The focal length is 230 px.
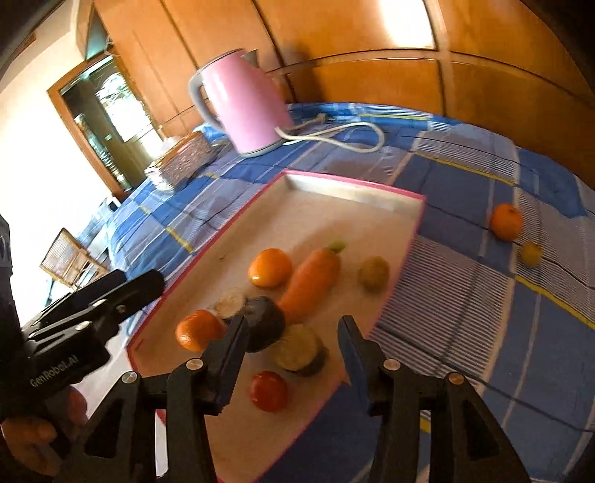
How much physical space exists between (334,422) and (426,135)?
0.413m

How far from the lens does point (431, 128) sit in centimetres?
33.1

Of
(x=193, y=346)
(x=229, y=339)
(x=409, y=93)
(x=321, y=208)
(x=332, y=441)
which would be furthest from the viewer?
(x=409, y=93)

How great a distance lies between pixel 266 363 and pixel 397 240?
0.163 m

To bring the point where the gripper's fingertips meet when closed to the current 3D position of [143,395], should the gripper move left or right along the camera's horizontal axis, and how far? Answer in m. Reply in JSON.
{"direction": "left", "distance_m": 0.052}

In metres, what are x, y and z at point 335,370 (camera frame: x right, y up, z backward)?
(0.032, -0.082, -0.152)

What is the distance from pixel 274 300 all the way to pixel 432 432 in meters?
0.169

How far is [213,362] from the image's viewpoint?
7.7 centimetres

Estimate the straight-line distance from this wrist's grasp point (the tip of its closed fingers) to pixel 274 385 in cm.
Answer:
5.0

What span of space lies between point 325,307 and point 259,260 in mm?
71

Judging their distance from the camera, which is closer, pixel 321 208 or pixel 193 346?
pixel 193 346

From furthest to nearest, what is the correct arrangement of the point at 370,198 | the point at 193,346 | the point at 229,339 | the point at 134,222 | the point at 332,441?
the point at 134,222, the point at 370,198, the point at 193,346, the point at 332,441, the point at 229,339

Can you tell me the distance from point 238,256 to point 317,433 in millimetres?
199

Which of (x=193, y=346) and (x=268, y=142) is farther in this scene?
(x=268, y=142)

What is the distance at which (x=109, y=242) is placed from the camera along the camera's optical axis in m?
0.549

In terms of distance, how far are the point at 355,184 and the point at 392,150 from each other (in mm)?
134

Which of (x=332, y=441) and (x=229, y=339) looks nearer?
(x=229, y=339)

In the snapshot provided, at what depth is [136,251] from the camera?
15.32 inches

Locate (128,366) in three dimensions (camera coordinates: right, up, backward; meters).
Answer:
(-0.220, -0.143, -0.224)

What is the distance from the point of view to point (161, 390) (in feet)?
0.203

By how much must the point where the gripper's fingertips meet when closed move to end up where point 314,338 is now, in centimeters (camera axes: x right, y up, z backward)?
(1.3, -1.6, -1.6)

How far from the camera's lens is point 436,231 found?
0.659 feet

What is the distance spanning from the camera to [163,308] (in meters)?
0.218

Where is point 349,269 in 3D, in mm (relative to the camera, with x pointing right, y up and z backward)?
(52, -9, -203)

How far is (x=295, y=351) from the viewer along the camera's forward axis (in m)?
0.144

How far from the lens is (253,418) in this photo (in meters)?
0.143

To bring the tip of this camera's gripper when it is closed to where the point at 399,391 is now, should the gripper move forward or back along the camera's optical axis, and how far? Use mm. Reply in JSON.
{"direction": "back", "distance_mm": 70}
